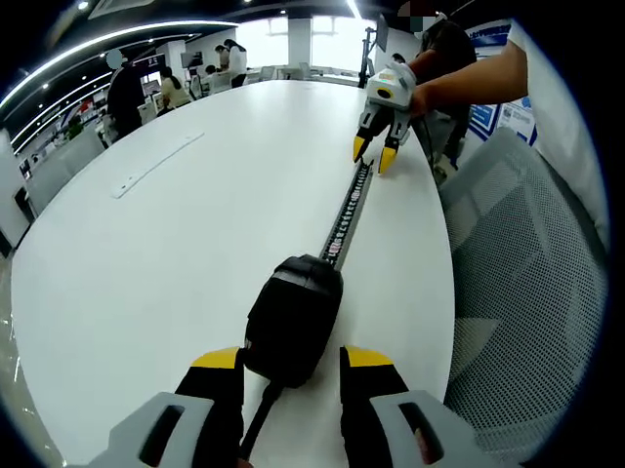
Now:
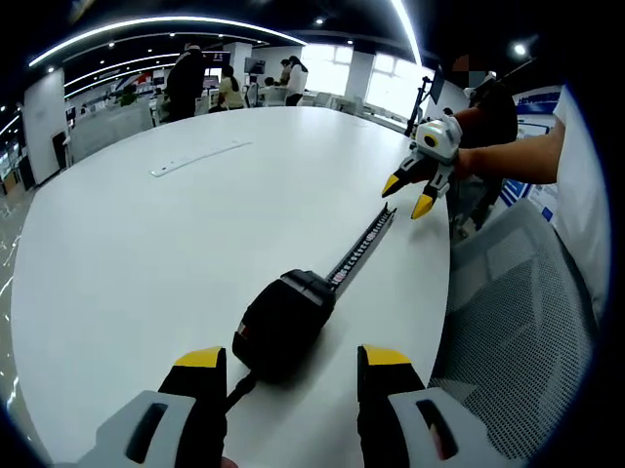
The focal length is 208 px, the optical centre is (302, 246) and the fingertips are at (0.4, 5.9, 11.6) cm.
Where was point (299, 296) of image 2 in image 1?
[302, 291]
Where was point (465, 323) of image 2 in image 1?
[471, 259]
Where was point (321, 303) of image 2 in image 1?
[329, 291]
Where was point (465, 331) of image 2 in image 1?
[472, 266]
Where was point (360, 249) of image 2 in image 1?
[348, 211]
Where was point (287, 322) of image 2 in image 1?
[296, 325]
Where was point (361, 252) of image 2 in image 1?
[350, 214]
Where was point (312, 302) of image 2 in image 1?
[318, 293]
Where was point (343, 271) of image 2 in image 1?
[337, 240]
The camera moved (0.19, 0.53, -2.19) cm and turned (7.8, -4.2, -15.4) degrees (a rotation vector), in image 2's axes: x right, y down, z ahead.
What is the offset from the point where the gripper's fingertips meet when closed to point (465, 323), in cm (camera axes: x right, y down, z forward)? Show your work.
In image 1: (471, 259)
Lens distortion: too large to triangulate
Depth by eye: about 20.3 cm
Right of the camera: about 22.3 cm
Down from the camera: about 10.5 cm
Offset = (right, down, depth) - fingertips = (22.3, 10.5, 20.3) - (0.4, 5.9, 11.6) = (21.9, 4.6, 8.7) cm
Would the fingertips close on that exact spot? no
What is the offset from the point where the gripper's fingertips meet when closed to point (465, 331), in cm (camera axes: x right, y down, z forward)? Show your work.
In image 1: (472, 266)
Lens distortion: too large to triangulate
Depth by eye: about 19.4 cm
Right of the camera: about 21.6 cm
Down from the camera: about 11.2 cm
Offset = (right, down, depth) - fingertips = (21.6, 11.2, 19.4) - (0.4, 5.9, 11.6) = (21.2, 5.3, 7.8) cm
Would the fingertips close on that exact spot? no
